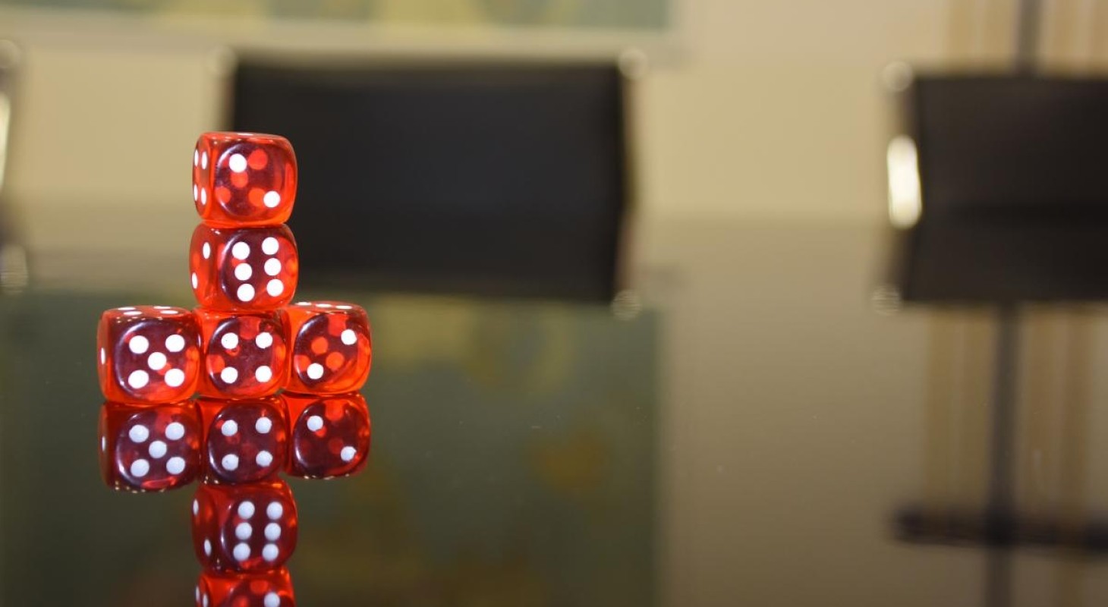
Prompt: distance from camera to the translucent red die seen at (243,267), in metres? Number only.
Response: 0.322

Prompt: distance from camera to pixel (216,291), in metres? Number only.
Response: 0.325

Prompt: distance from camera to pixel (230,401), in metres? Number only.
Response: 0.312

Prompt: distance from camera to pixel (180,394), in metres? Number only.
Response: 0.309

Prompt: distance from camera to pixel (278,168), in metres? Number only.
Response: 0.338

